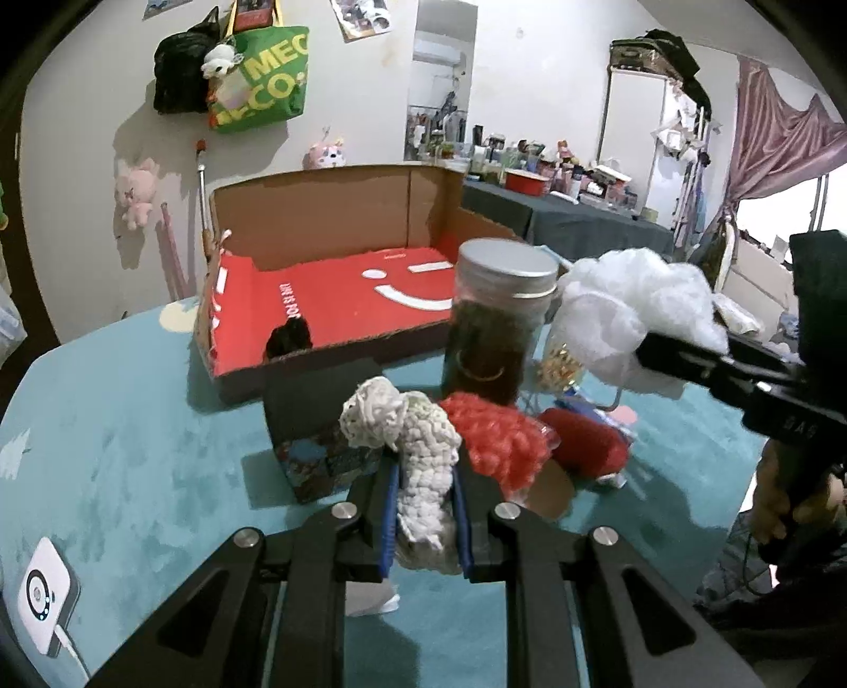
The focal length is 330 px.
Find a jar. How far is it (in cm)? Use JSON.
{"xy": [504, 280], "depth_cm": 15.1}
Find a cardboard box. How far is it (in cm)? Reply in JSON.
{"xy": [284, 220], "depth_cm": 37.6}
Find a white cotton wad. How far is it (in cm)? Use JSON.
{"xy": [619, 297], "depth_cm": 13.3}
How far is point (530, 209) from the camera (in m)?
0.795
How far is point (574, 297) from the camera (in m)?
0.142
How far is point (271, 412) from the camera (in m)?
0.144
